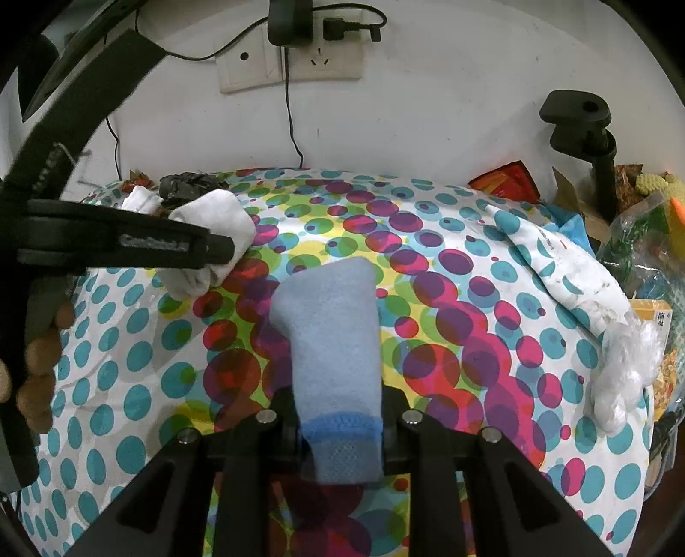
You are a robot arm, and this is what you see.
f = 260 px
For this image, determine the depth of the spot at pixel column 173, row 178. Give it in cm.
24 centimetres

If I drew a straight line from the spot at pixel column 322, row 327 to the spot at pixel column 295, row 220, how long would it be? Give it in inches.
6 inches

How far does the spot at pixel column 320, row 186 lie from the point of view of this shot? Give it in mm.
265 millimetres

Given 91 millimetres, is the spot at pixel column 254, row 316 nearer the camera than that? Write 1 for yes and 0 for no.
0

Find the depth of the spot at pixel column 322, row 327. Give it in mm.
90 millimetres

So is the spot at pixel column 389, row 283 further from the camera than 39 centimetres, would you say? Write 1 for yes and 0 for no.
0

